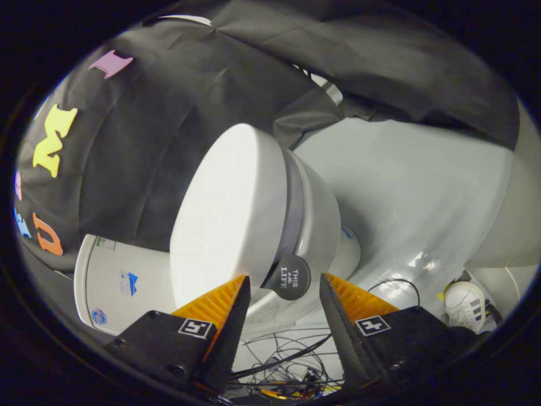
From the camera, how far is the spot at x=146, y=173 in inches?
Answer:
Maybe 28.5 in.
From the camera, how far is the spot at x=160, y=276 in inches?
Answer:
Maybe 16.2 in.
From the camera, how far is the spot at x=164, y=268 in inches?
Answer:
Maybe 17.6 in.
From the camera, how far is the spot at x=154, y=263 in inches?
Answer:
Maybe 17.3 in.
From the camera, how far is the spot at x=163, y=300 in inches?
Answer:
Maybe 13.5 in.
